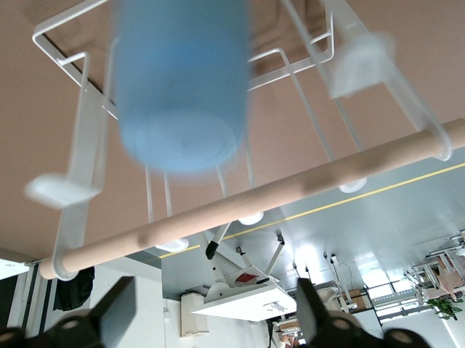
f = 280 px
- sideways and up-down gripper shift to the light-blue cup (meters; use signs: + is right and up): -0.013, 0.114
